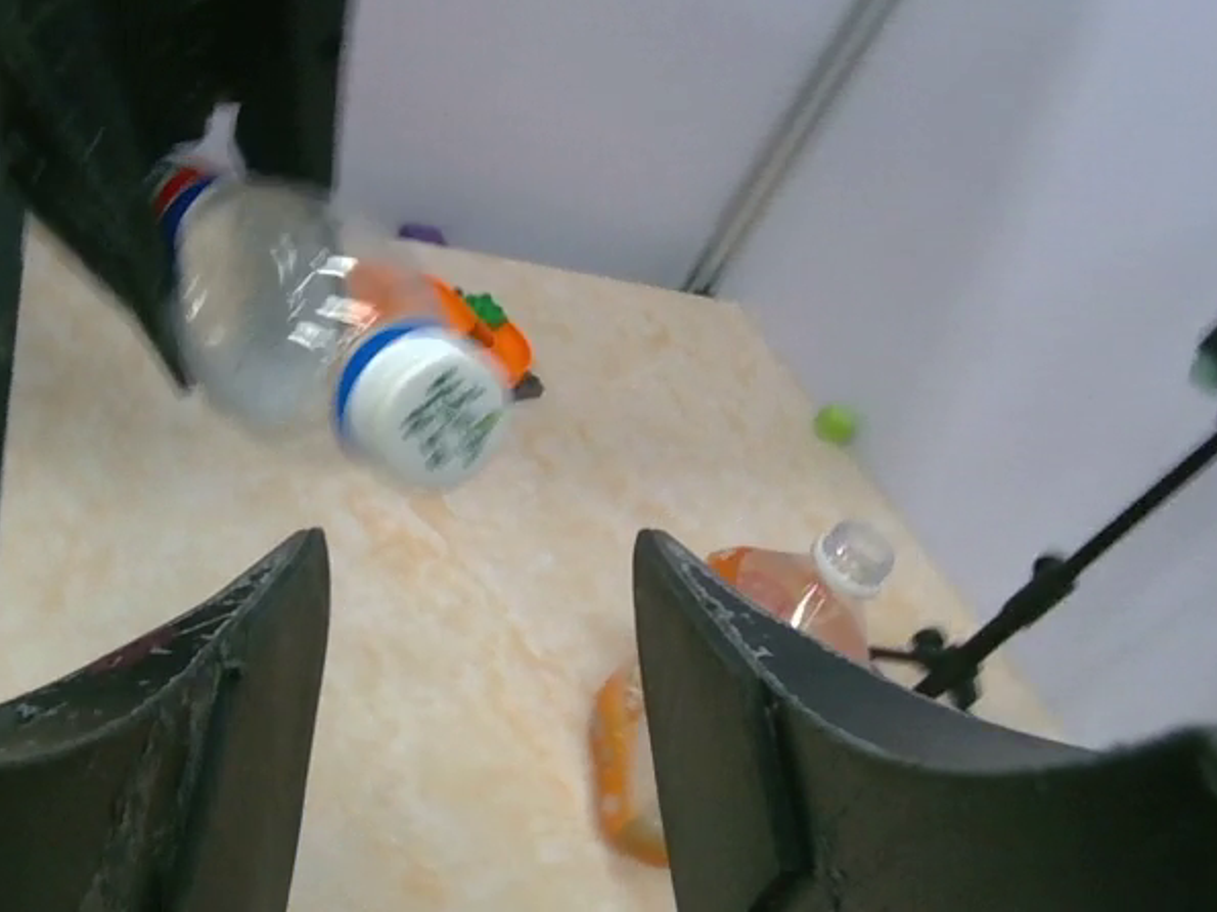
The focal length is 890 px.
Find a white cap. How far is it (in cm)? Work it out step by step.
Location: (426, 395)
Edge pixels: (352, 355), (492, 450)
Apparent size = sqrt((492 - 352)^2 + (450 - 355)^2) = 169 px
True size ≈ 3.2 cm
Depth = focal length * true size / apparent size = 890 * 3.2 / 169 = 16.9 cm
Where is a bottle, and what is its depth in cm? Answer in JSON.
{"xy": [318, 338], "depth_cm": 17.9}
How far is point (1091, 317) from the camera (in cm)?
66.5
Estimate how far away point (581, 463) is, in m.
0.647
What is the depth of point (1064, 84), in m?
0.693
